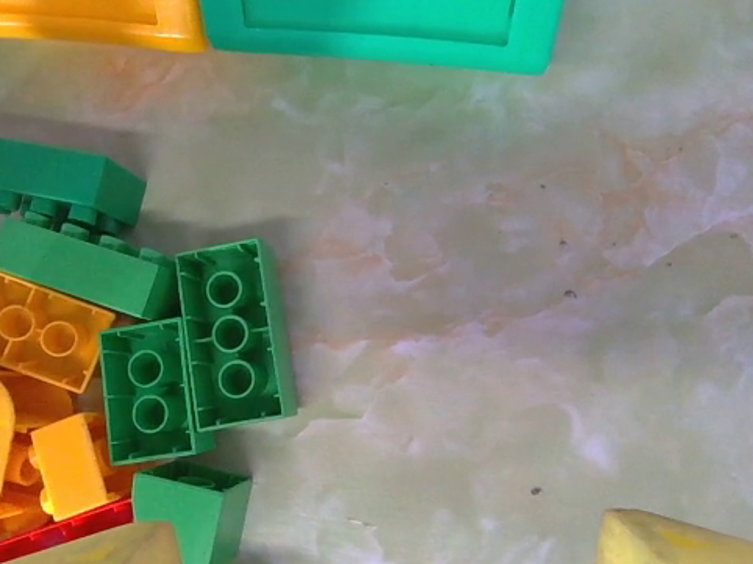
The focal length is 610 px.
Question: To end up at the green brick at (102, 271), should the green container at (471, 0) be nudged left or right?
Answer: Left

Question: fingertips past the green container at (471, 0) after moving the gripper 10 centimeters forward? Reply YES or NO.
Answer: NO

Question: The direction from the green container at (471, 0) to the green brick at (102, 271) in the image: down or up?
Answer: Down

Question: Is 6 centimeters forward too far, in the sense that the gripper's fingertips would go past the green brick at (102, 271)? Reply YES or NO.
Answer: NO

